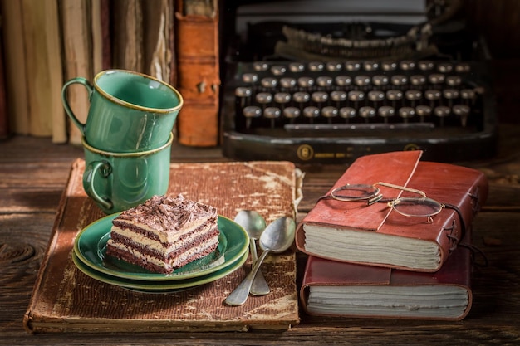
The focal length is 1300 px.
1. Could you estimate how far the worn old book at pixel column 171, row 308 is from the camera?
1.10 metres.
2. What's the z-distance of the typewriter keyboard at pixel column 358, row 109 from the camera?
1.55 metres.
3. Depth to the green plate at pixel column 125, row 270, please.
1.12 metres.
